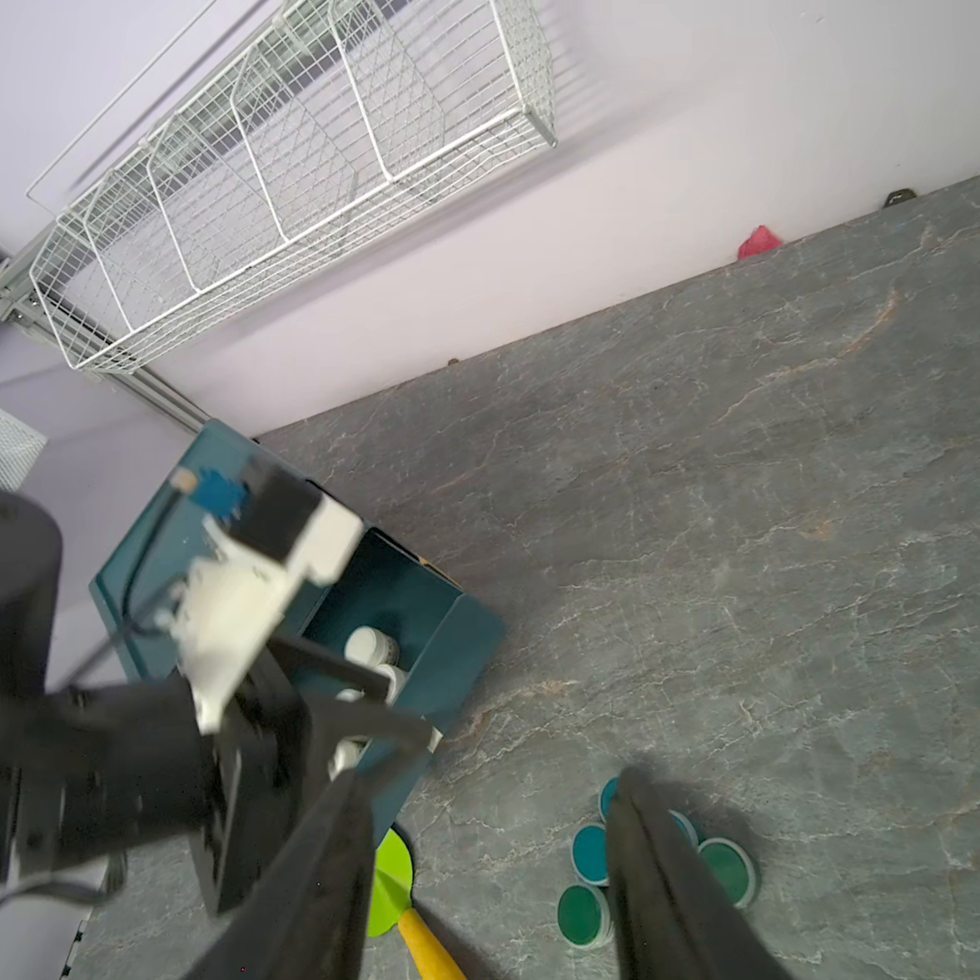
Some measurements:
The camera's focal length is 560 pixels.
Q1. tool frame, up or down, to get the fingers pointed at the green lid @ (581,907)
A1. down

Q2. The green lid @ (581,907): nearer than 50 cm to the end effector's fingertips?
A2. yes

